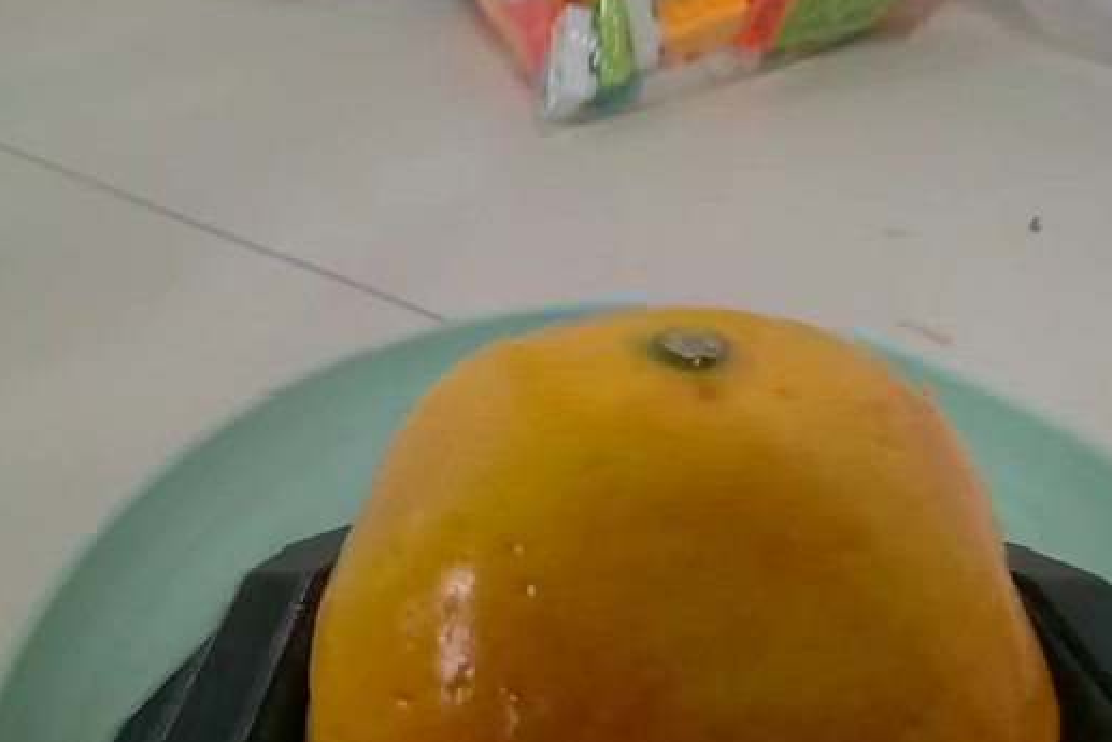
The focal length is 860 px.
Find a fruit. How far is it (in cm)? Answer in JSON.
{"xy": [685, 719], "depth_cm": 5.6}
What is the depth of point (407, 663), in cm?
6.0
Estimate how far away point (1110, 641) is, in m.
0.067
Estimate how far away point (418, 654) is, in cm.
6.0
